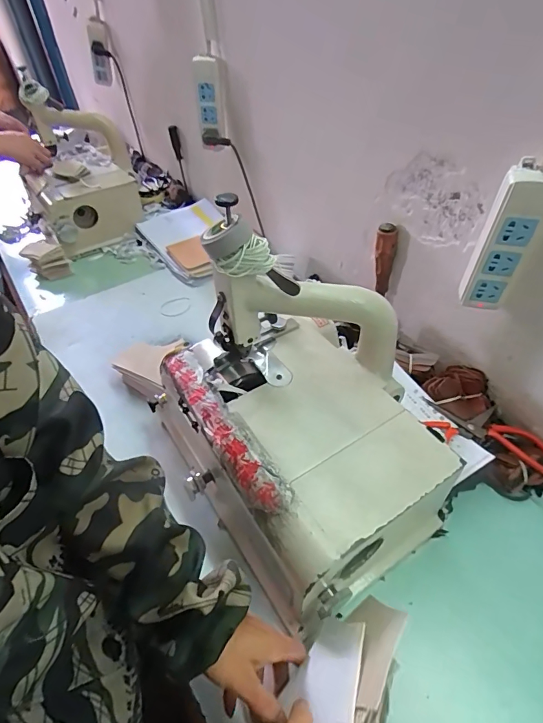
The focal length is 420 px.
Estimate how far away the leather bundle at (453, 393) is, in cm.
62.9
